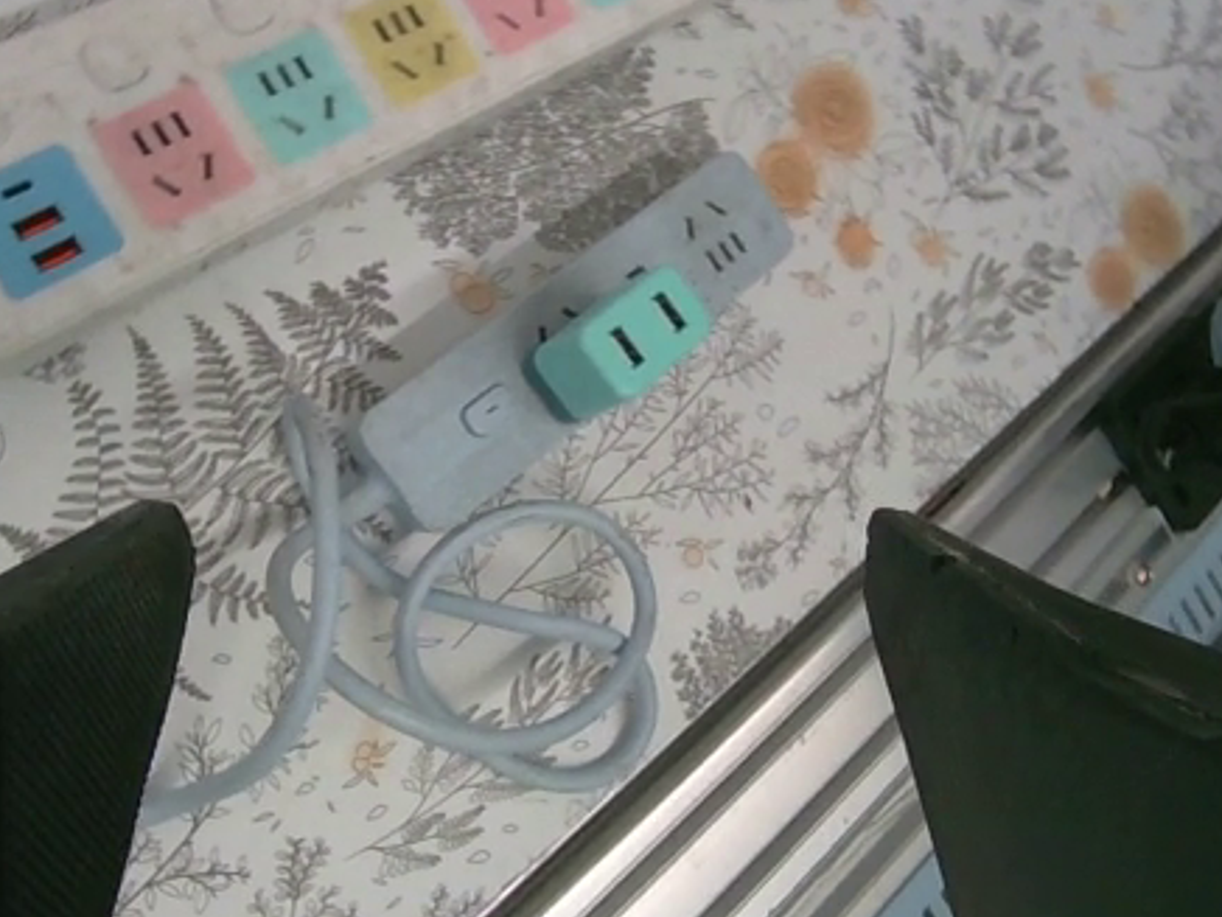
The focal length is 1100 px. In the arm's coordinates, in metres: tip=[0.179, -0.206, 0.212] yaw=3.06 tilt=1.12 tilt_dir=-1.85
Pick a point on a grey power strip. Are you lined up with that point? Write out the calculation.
Grey power strip: at (472, 422)
Going straight down, the gripper lands at: (329, 571)
Gap right in the picture ≈ 0.052 m
Gap up in the picture ≈ 0.047 m
Picture right, in the arm's axes = (cos(yaw), sin(yaw)) = (cos(3.06), sin(3.06)) = (-0.997, 0.082)
Picture up, in the arm's axes = (-sin(yaw), cos(yaw)) = (-0.082, -0.997)
Move = gap right × picture right + gap up × picture up = 0.052 × (-0.997, 0.082) + 0.047 × (-0.082, -0.997) = (-0.056, -0.043) m
Goal = tip + move = (0.179, -0.206) + (-0.056, -0.043) = (0.123, -0.249) m
Distance to move = √((-0.056)² + (-0.043)²) = 0.071 m
Lined up (within 0.02 m)? 0.071 ≥ 0.02, so no
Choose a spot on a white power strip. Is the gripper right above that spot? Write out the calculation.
White power strip: at (54, 175)
Going straight down, the gripper lands at: (329, 571)
Gap right in the picture ≈ -0.071 m
Gap up in the picture ≈ 0.107 m
Picture right, in the arm's axes = (cos(yaw), sin(yaw)) = (cos(3.06), sin(3.06)) = (-0.997, 0.082)
Picture up, in the arm's axes = (-sin(yaw), cos(yaw)) = (-0.082, -0.997)
Move = gap right × picture right + gap up × picture up = -0.071 × (-0.997, 0.082) + 0.107 × (-0.082, -0.997) = (0.062, -0.113) m
Goal = tip + move = (0.179, -0.206) + (0.062, -0.113) = (0.241, -0.319) m
Distance to move = √(0.062² + (-0.113)²) = 0.129 m
Lined up (within 0.02 m)? 0.129 ≥ 0.02, so no
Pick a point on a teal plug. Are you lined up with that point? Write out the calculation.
Teal plug: at (620, 346)
Going straight down, the gripper lands at: (329, 571)
Gap right in the picture ≈ 0.082 m
Gap up in the picture ≈ 0.064 m
Picture right, in the arm's axes = (cos(yaw), sin(yaw)) = (cos(3.06), sin(3.06)) = (-0.997, 0.082)
Picture up, in the arm's axes = (-sin(yaw), cos(yaw)) = (-0.082, -0.997)
Move = gap right × picture right + gap up × picture up = 0.082 × (-0.997, 0.082) + 0.064 × (-0.082, -0.997) = (-0.087, -0.057) m
Goal = tip + move = (0.179, -0.206) + (-0.087, -0.057) = (0.092, -0.263) m
Distance to move = √((-0.087)² + (-0.057)²) = 0.104 m
Lined up (within 0.02 m)? 0.104 ≥ 0.02, so no
